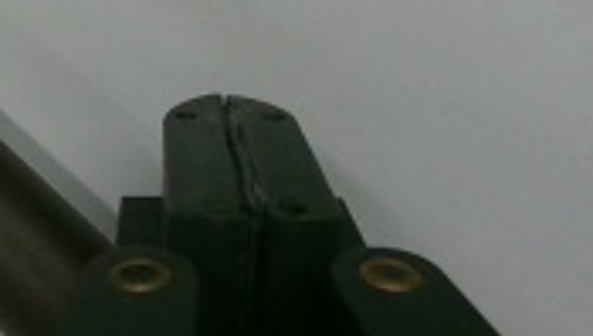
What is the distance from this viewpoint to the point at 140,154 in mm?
118

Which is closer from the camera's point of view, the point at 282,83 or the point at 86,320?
the point at 86,320

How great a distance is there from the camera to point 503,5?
145 mm

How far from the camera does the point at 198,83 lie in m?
0.124

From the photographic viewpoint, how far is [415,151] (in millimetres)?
132

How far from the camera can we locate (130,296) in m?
0.066

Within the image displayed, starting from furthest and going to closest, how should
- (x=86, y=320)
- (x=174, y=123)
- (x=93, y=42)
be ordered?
(x=93, y=42) → (x=174, y=123) → (x=86, y=320)

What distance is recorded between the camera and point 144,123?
0.119 meters

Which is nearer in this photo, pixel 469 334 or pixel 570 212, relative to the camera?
pixel 469 334

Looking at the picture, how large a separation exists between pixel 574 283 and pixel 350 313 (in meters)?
0.077

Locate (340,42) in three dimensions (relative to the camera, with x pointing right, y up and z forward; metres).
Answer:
(0.007, 0.022, 0.134)

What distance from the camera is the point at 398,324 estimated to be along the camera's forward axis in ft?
0.223

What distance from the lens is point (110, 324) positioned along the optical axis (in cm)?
6.2

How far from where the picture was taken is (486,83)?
140 mm

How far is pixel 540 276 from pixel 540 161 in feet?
0.066

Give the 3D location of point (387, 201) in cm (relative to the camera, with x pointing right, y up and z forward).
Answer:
(1.4, -0.5, 12.8)

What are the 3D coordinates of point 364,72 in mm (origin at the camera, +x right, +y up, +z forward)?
(11, 17, 133)

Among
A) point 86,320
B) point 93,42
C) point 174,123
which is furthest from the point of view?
point 93,42

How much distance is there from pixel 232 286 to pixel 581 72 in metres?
0.095

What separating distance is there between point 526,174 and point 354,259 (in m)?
0.070

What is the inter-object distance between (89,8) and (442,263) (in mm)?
73
